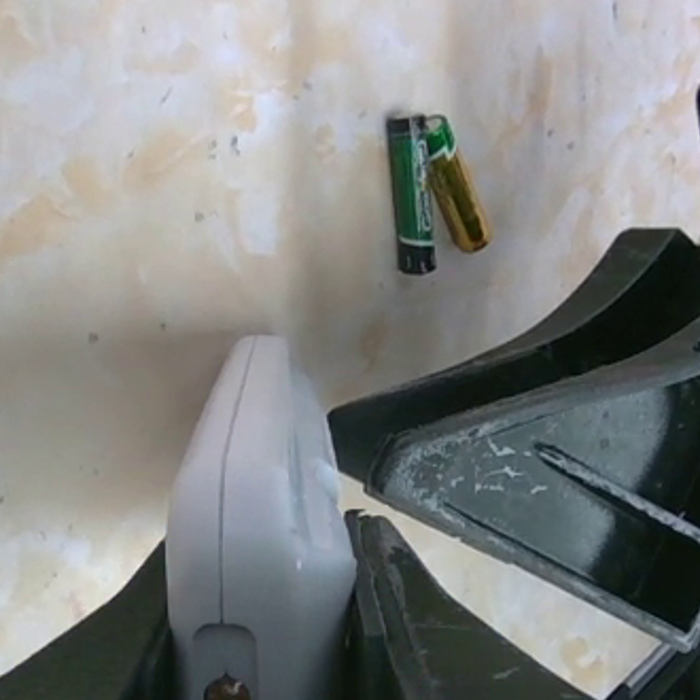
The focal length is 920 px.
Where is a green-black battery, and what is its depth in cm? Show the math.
Pixel: (416, 245)
Edges: (405, 116), (417, 275)
Apparent size = sqrt((417 - 405)^2 + (275 - 116)^2) = 159 px
True size ≈ 4.2 cm
Depth = focal length * true size / apparent size = 920 * 4.2 / 159 = 24.3 cm
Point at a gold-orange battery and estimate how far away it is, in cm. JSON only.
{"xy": [446, 175], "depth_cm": 25.9}
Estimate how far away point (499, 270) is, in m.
0.30
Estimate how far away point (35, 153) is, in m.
0.17
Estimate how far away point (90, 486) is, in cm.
19.7
